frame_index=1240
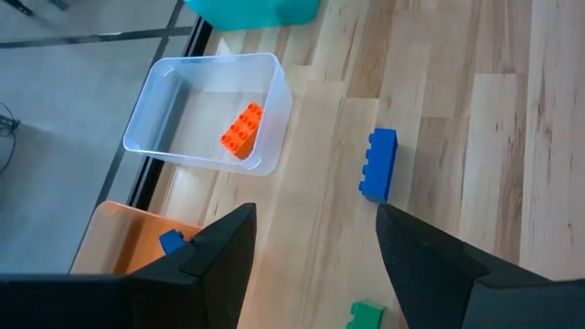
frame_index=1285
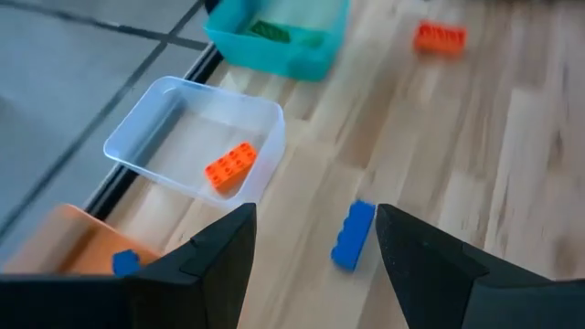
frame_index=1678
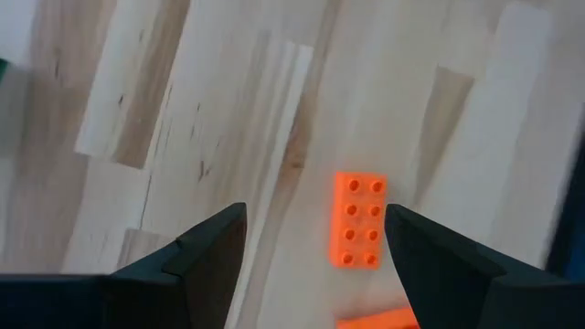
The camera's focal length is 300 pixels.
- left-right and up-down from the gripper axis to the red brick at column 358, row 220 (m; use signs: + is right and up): +0.032, -0.046
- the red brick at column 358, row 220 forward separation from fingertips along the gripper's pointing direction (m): 0.077
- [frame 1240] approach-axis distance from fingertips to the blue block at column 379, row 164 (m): 0.156
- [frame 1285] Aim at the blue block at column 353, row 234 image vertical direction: down
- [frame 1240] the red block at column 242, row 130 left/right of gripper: left
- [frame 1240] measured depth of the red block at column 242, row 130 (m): 0.349
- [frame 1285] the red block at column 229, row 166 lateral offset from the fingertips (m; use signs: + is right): -0.088
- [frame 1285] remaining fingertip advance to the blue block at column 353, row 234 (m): 0.146
